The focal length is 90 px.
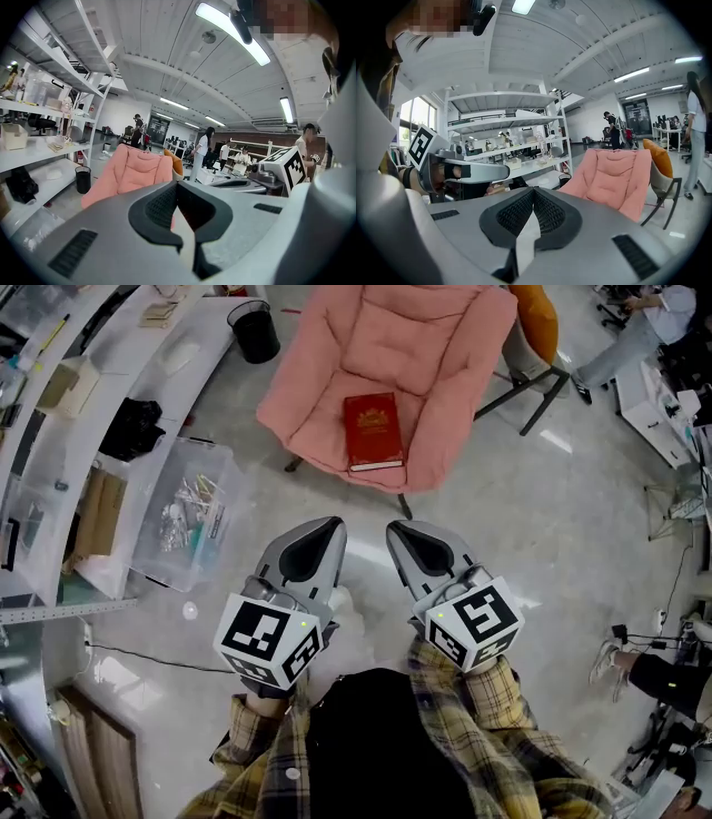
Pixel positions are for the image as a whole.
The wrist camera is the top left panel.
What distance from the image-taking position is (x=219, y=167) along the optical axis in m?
2.41

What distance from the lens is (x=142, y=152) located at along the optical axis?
93.5cm

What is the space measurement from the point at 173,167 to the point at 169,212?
1.11m

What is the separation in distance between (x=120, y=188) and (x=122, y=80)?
470.1 cm

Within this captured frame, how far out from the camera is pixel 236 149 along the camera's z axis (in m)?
3.92

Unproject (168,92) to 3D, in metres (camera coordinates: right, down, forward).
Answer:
(-0.395, -2.089, 3.297)

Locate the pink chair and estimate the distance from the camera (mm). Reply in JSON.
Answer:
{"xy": [128, 171], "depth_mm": 795}

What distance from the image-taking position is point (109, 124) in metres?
4.04

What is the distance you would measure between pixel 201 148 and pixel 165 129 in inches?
133.09

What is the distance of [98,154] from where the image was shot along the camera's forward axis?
2087 millimetres

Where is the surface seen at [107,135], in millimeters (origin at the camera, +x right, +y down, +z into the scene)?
(-3981, -394, 4014)

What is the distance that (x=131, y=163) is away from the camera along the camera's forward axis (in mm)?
835

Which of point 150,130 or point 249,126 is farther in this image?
point 150,130

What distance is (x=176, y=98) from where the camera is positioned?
359.9 cm

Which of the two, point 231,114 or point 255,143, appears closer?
point 255,143

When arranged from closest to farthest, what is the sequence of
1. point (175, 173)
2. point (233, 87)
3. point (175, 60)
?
point (175, 173) → point (175, 60) → point (233, 87)

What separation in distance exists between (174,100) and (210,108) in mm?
1761

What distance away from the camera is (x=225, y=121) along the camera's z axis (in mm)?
4288
